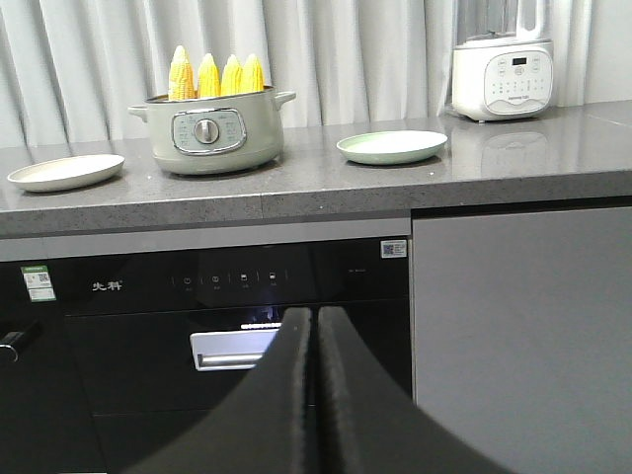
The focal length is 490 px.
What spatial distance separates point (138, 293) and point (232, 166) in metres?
0.274

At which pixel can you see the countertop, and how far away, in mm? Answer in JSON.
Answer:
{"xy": [395, 180], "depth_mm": 779}

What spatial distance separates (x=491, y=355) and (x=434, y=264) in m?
0.186

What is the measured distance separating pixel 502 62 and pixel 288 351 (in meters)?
1.121

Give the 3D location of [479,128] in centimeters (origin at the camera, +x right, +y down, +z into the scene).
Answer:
(36.4, -21.0, 110.2)

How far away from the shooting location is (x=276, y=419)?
0.072 m

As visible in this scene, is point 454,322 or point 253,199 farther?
point 454,322

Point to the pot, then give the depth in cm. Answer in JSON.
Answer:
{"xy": [212, 141], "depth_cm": 81.2}

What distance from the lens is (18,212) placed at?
777 mm

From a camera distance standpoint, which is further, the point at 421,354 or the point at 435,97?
the point at 435,97

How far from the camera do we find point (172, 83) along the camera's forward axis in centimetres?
93.9

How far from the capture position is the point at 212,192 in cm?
79.5

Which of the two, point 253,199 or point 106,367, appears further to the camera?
point 106,367

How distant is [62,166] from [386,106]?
802 millimetres

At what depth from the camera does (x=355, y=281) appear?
836 mm

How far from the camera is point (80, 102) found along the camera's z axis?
4.459 ft

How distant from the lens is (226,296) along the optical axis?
0.846 metres

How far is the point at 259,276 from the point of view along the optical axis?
2.731ft

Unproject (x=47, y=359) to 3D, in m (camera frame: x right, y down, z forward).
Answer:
(-0.478, 0.245, 0.883)
